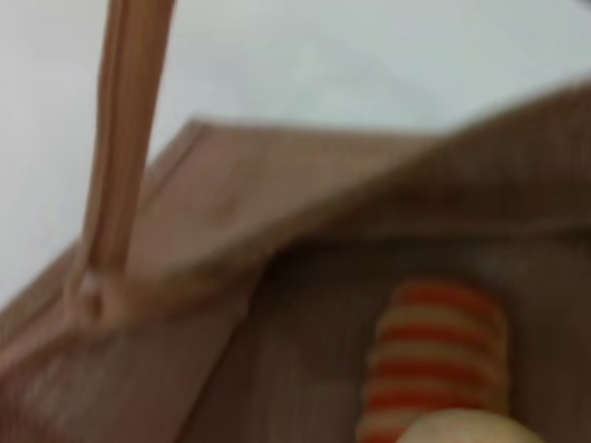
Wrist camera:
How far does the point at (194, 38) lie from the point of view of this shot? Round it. 51 cm
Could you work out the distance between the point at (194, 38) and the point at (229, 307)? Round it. 24 cm
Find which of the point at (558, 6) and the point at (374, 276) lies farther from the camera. the point at (558, 6)
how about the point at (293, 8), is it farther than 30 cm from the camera yes
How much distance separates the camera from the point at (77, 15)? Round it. 57 cm
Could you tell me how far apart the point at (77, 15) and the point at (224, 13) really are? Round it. 13 cm
